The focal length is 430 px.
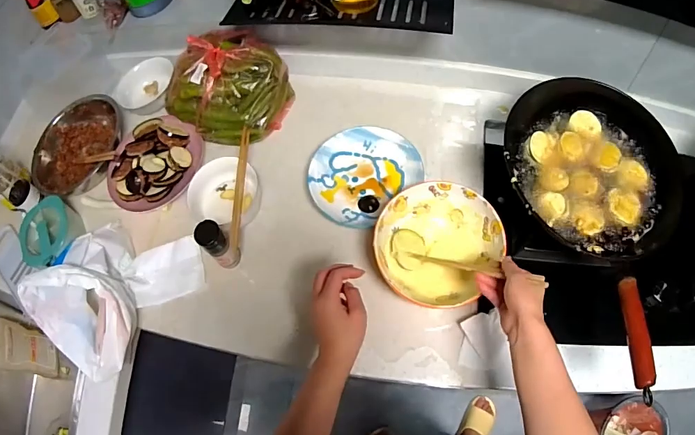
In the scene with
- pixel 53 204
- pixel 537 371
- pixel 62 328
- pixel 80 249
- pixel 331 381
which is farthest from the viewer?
pixel 53 204

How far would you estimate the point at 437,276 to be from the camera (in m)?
0.673

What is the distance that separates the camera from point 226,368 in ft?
4.380

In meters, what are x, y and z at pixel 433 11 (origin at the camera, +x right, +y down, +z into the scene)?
(0.142, -0.350, 0.658)

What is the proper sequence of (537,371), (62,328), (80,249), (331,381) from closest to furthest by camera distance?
(537,371) < (331,381) < (62,328) < (80,249)

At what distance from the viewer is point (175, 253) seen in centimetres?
75.8

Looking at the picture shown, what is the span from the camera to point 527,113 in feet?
2.130

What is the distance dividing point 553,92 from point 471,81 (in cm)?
24.7

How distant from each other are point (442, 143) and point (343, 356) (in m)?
0.482

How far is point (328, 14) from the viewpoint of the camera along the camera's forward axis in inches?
26.05

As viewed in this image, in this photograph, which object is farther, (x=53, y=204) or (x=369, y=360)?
(x=53, y=204)

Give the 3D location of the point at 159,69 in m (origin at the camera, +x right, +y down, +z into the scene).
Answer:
(-0.461, -0.355, 0.926)

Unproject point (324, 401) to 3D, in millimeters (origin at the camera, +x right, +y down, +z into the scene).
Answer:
(-28, 210, 459)

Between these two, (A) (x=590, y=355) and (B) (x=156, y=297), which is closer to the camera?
(A) (x=590, y=355)

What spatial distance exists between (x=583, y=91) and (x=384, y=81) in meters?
0.412

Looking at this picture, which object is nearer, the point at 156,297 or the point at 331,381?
the point at 331,381

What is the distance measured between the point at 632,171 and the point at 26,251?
1182 millimetres

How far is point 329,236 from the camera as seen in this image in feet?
2.411

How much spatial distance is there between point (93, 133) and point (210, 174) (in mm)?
355

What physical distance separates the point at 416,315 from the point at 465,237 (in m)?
0.152

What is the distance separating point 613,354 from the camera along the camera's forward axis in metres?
0.614

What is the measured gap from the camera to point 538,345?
438mm

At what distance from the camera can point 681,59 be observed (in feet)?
2.117
